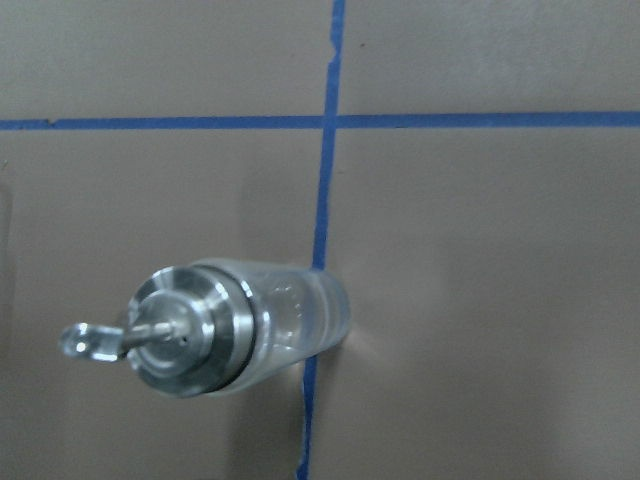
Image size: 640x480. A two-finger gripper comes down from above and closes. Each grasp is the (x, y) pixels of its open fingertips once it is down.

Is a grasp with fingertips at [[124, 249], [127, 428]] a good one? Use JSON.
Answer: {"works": true}

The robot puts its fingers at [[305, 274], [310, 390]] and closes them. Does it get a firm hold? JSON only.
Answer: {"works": false, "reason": "misses"}

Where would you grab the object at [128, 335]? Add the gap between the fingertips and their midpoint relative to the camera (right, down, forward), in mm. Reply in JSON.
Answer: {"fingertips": [[132, 265], [203, 398]], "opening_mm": 61, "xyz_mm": [-62, 36, 185]}

